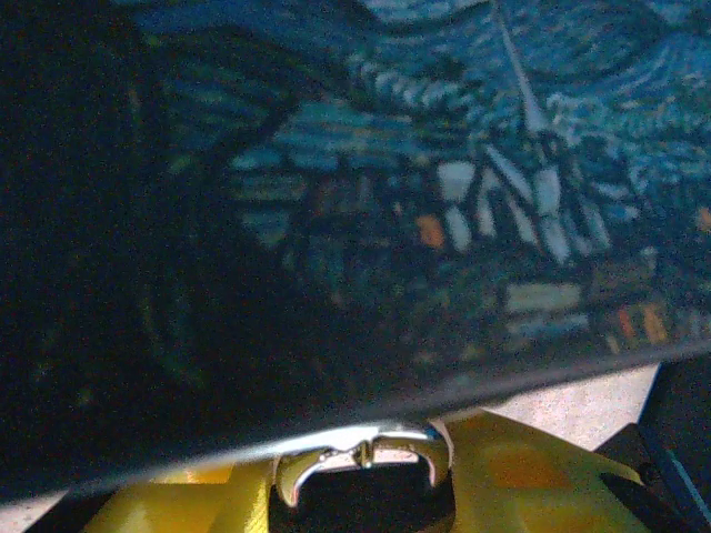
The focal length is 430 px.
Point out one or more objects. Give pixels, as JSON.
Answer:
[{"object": "padlock", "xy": [361, 453]}]

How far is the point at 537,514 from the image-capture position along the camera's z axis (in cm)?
5.7

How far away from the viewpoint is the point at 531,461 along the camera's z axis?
0.225ft

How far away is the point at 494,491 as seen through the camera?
58 mm

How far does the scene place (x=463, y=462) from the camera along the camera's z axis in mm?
66

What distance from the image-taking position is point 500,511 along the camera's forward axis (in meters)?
0.054

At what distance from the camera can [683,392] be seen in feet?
2.061

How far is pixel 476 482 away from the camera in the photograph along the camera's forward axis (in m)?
0.060

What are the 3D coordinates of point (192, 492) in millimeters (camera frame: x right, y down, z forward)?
(-22, 31, 59)

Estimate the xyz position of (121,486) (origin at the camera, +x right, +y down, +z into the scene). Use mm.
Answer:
(-33, 31, 60)

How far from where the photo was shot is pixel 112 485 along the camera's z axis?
5.9cm
